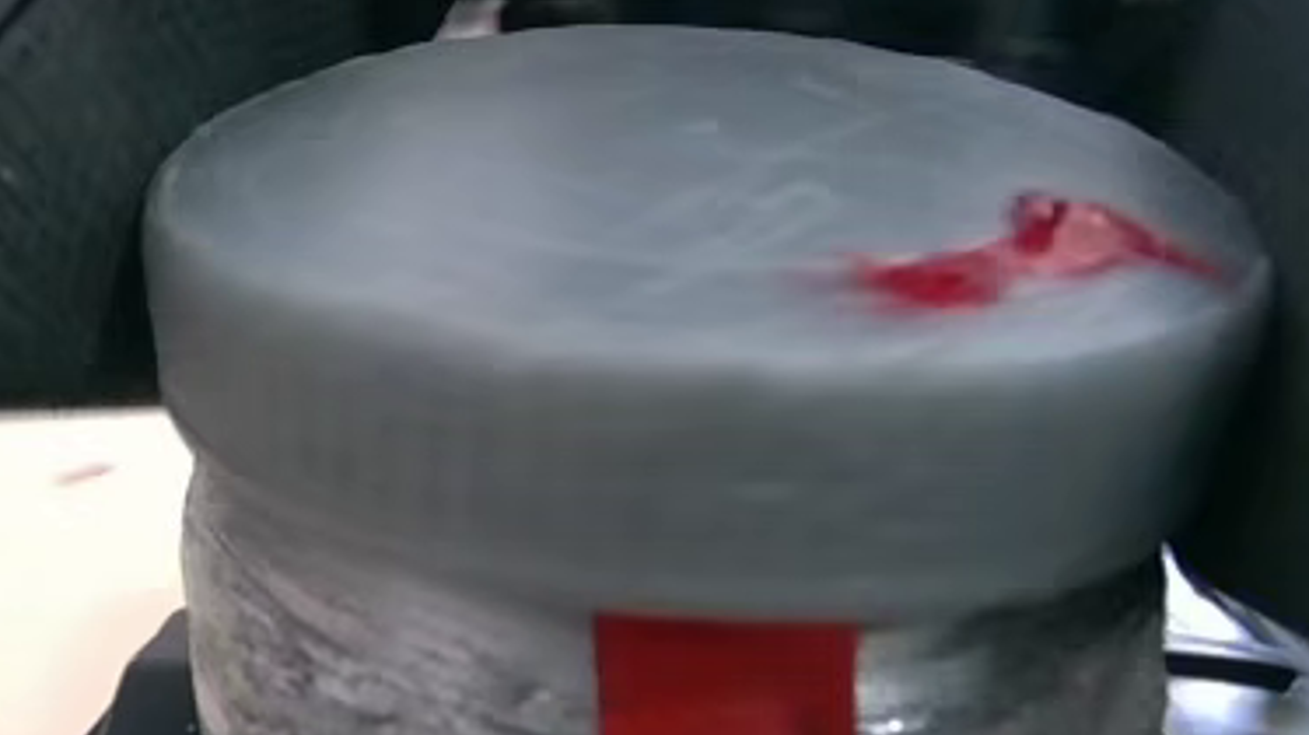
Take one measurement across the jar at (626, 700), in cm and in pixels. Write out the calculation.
True size ≈ 4.3 cm
Edge pixels: (201, 700), (1160, 700)
Apparent size = 1160 - 201 = 959 px
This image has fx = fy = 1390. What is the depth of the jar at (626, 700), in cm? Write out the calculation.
Distance from the camera = focal length × true size / apparent size = 1390 × 4.3 / 959 = 6.2 cm
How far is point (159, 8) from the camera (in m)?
0.064
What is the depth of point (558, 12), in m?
0.100
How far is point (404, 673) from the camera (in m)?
0.056
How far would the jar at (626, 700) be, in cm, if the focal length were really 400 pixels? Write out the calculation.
Distance from the camera = focal length × true size / apparent size = 400 × 4.3 / 959 = 1.8 cm
